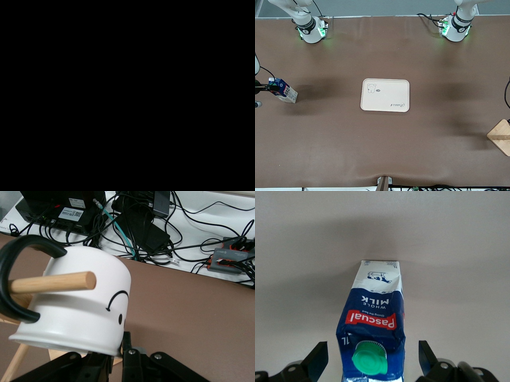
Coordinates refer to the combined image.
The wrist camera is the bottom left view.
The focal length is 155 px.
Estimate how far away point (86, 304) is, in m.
0.11
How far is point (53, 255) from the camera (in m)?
0.12
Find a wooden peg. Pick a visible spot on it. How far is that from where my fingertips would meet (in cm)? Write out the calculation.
Where the fingertips would meet: pixel (119, 346), depth ≈ 16.4 cm
Wooden peg: pixel (52, 283), depth ≈ 8.4 cm
Forward = object depth - fingertip depth = 8.4 - 16.4 = -8.0 cm
Right of the fingertips ≈ -3.1 cm
Down from the fingertips ≈ -6.5 cm
Total distance = √(forward² + right² + down²) = √((-8.0)² + (-3.1)² + (-6.5)²) = 10.8 cm
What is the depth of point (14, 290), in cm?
8.9
